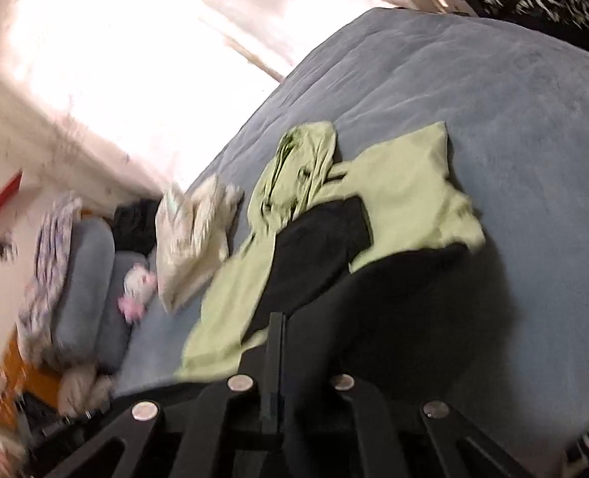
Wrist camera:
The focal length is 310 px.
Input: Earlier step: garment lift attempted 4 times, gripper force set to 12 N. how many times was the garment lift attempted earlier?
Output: 4 times
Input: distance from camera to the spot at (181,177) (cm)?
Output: 166.3cm
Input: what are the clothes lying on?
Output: They're lying on a bed with a grey-blue cover.
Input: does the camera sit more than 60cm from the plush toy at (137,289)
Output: yes
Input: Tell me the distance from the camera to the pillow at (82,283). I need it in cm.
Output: 96.7cm
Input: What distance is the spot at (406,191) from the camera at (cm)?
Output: 35.3cm
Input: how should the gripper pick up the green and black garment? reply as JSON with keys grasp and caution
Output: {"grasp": "pinch a fold of the fabric and lift slowly", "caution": "avoid catching the sheet underneath"}
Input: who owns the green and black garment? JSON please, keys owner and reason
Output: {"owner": null, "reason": "can't tell who owns it from a photo"}
